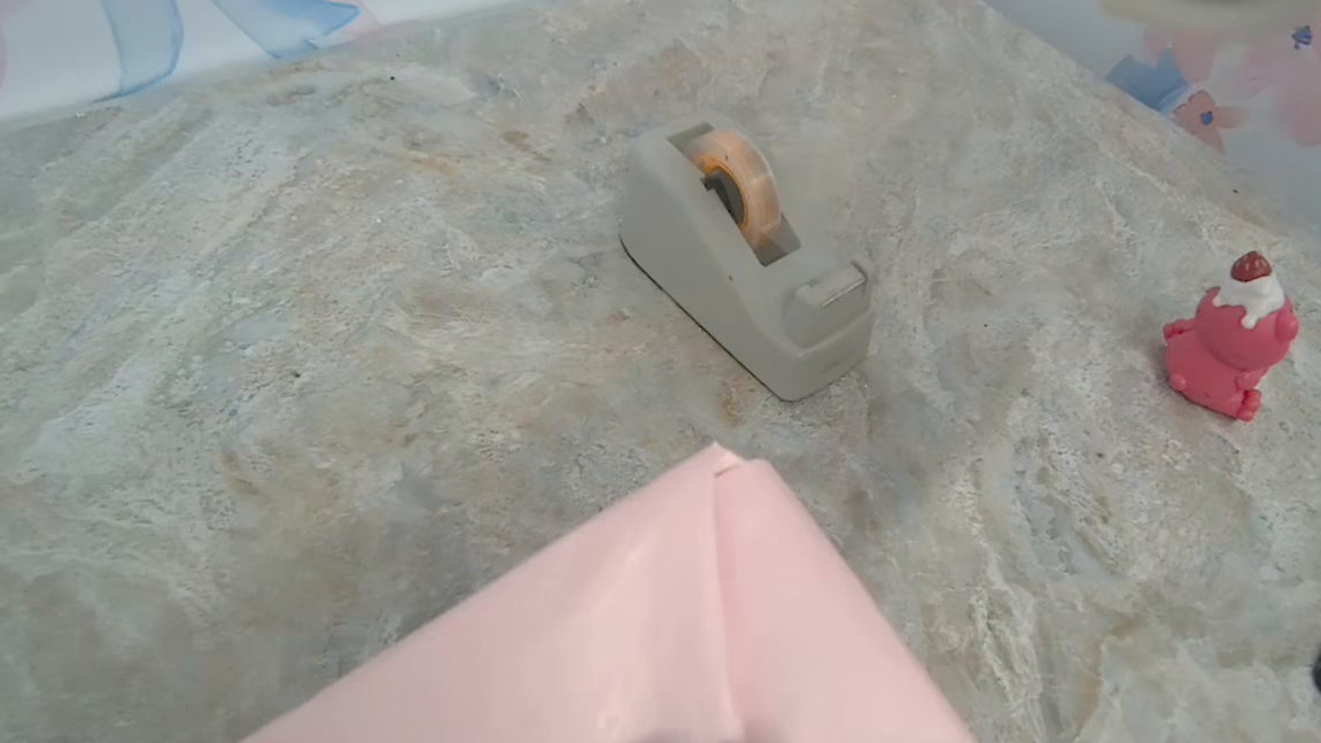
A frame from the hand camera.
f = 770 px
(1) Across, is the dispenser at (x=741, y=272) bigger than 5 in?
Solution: No.
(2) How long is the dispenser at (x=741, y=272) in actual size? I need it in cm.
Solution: Approx. 12.3 cm.
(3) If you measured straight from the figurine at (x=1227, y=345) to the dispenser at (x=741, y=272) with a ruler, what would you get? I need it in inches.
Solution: Approx. 7.9 in.
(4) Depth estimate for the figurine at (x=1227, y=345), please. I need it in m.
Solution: Approx. 0.317 m.
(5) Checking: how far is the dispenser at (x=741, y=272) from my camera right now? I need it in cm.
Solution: Approx. 29.9 cm.
